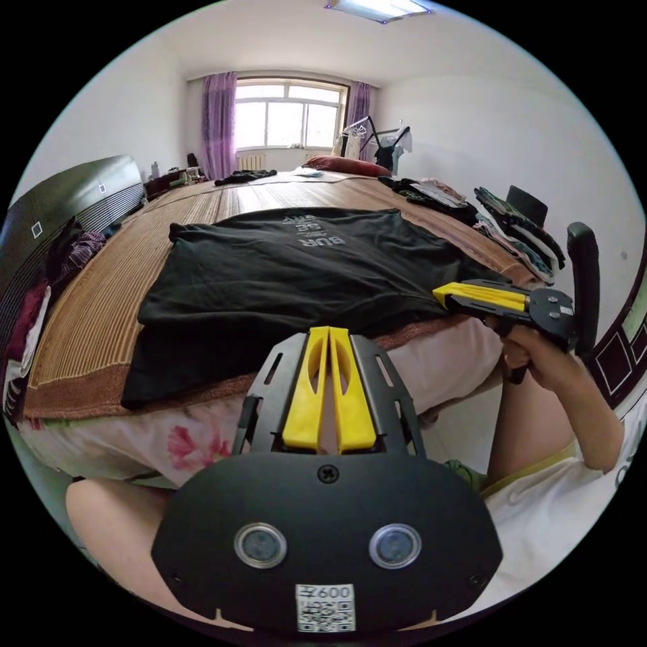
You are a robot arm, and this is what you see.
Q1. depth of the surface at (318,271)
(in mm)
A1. 465mm

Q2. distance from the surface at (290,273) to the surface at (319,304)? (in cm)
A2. 12.6cm

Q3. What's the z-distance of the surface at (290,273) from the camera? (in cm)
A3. 44.8cm

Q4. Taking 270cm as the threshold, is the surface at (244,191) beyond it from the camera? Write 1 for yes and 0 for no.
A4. 0

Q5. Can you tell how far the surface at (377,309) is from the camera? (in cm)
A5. 41.3cm

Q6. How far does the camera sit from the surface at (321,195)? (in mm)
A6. 1210mm

